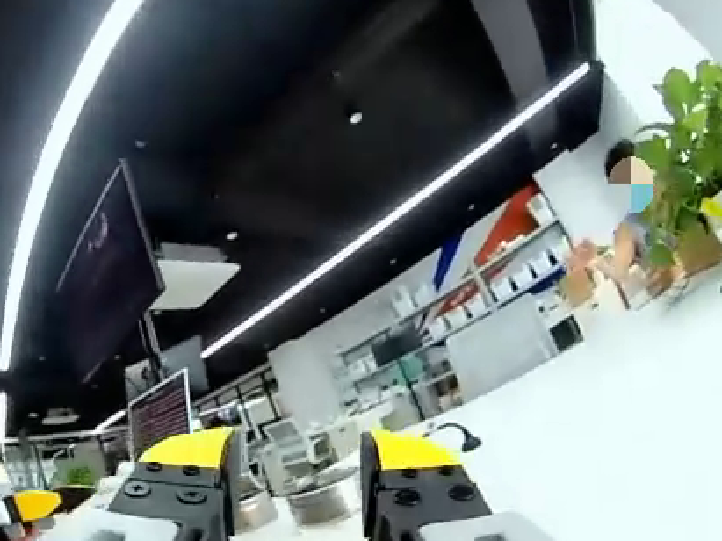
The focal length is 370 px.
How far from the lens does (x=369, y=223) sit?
4.648 meters

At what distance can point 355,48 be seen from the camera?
7.977 ft

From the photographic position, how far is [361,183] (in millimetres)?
3933

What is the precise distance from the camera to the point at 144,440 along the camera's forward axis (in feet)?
2.504

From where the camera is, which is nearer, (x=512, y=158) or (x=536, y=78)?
(x=536, y=78)

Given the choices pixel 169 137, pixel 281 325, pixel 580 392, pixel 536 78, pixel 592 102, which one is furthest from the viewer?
pixel 281 325

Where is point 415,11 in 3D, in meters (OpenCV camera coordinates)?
(0.493, -1.943, 2.295)

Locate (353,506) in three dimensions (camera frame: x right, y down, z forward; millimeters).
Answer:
(1, 150, 202)

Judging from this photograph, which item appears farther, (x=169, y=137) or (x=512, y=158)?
(x=512, y=158)

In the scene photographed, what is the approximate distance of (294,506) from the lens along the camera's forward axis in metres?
0.203

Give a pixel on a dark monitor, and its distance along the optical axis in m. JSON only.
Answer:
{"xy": [109, 274], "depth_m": 0.747}

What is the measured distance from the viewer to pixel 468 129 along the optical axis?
151.84 inches

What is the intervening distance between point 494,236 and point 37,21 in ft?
18.723

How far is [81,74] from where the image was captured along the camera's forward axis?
1165mm

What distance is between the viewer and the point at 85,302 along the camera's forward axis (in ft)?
2.709

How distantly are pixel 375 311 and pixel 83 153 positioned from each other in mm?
4839

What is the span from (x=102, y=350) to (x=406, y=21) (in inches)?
112.25

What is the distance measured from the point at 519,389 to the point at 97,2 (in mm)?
2566
